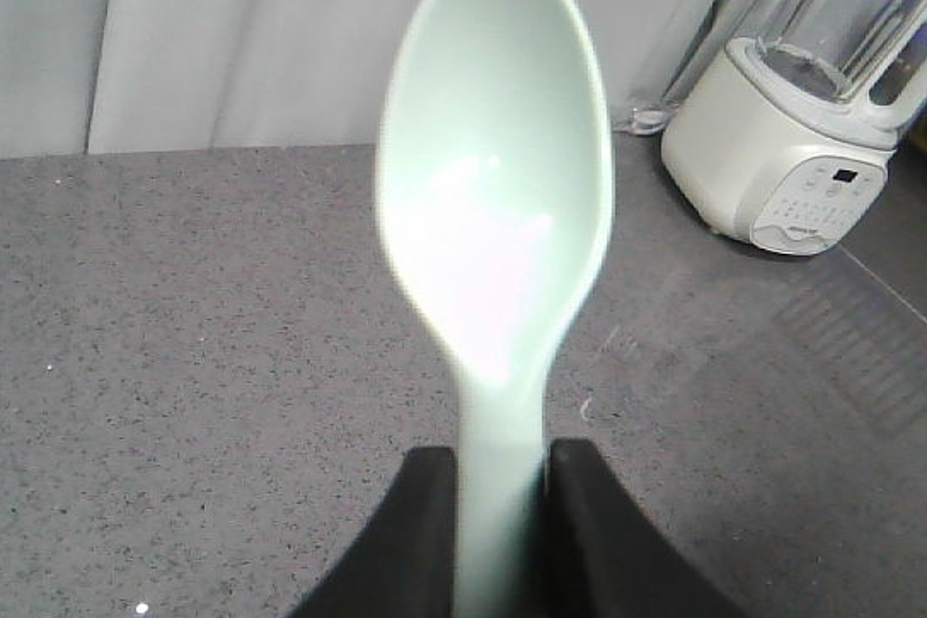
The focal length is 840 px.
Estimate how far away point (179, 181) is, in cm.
68.0
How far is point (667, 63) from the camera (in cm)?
104.7
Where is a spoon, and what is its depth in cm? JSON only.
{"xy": [493, 162], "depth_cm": 15.7}
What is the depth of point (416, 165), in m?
0.153
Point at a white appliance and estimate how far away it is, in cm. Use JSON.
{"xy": [784, 133], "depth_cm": 86.9}
